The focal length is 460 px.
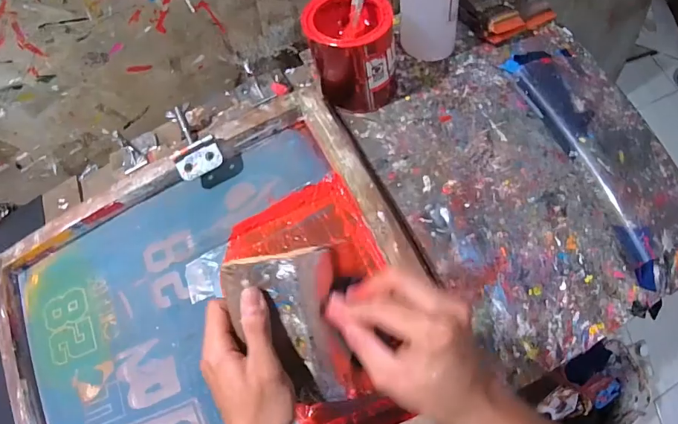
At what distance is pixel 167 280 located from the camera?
55.2cm

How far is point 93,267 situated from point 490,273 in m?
0.53

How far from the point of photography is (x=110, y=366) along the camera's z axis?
51.0cm

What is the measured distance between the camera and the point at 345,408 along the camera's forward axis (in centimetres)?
46.0

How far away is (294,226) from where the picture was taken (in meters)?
0.56

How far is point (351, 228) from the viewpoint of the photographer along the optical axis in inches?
21.95

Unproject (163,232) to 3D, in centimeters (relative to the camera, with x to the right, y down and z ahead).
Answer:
(-23.6, 2.5, 58.8)

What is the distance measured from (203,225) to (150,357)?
18.3 cm

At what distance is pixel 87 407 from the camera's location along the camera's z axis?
1.603 feet

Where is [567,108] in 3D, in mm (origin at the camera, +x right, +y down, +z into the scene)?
(328, -153, 587)

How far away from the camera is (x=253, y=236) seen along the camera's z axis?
22.28 inches

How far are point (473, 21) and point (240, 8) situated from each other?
357 mm

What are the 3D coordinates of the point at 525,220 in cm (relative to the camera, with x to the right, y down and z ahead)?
(23.4, 0.5, 54.1)

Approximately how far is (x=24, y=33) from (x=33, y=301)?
392 millimetres

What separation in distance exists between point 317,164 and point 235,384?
0.35 m

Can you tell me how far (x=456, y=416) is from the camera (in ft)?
0.94

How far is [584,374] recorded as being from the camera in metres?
0.92
